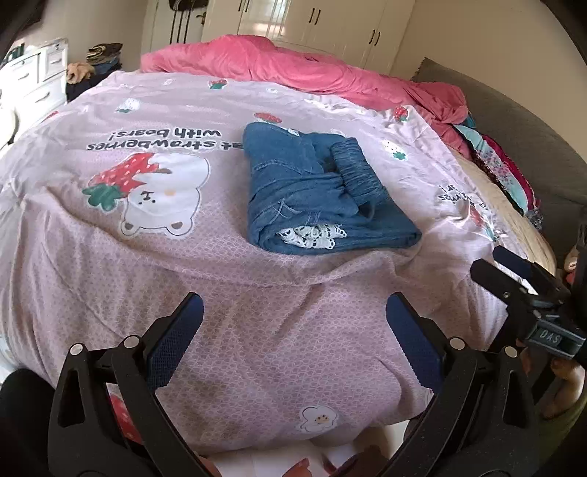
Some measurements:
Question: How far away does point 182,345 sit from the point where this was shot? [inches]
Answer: 3.2 inches.

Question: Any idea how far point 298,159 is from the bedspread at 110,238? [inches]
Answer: 7.2 inches.

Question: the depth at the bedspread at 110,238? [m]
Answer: 0.138 meters.

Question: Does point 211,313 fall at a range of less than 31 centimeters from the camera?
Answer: Yes.

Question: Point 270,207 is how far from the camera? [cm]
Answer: 15.8 centimeters.

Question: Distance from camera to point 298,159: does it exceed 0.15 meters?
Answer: Yes.

